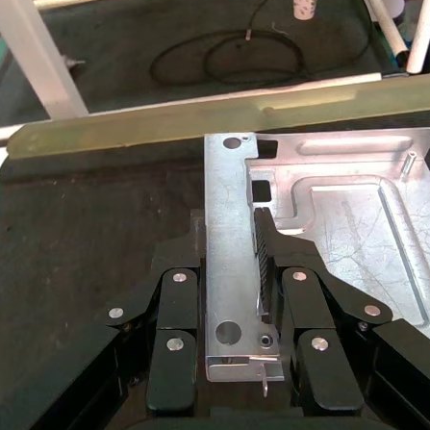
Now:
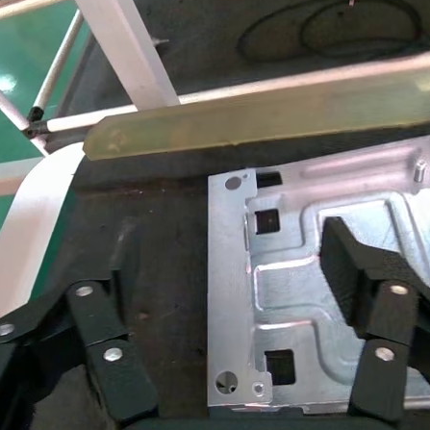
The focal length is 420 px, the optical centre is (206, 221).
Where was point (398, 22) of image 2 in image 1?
[285, 57]
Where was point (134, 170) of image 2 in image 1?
[49, 166]
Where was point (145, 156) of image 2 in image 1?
[59, 155]
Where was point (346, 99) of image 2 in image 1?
[210, 115]
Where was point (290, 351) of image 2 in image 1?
hidden
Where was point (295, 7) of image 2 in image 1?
[200, 38]
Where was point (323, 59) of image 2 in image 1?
[224, 85]
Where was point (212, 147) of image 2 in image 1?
[111, 148]
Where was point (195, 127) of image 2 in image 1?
[99, 133]
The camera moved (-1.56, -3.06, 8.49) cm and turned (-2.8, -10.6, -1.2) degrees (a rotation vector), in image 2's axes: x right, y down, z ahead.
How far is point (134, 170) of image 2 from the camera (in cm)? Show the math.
Match in image 1: (49, 166)
Lens distortion: small
Without the rotation = (49, 166) rotated by (2.8, 10.6, 1.2) degrees = (133, 146)
Shift in y = 146 − 170 = -24 px
Pixels from centre = 146 − 221 = -75 px
Depth = (focal length × move down − pixels from centre × move ahead) / shift = (420 × (-3.06) − (-75) × 8.49) / (-24) = (-1285.2 − (-636.75)) / (-24) = -648.45 / (-24) = 27.0 cm
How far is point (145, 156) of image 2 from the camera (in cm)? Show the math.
Match in image 1: (59, 155)
Lens distortion: small
Without the rotation = (59, 155) rotated by (2.8, 10.6, 1.2) degrees = (142, 135)
Shift in y = 135 − 156 = -21 px
Pixels from centre = 135 − 221 = -86 px
Depth = (focal length × move down − pixels from centre × move ahead) / shift = (420 × (-3.06) − (-86) × 8.49) / (-21) = (-1285.2 − (-730.14)) / (-21) = -555.06 / (-21) = 26.4 cm
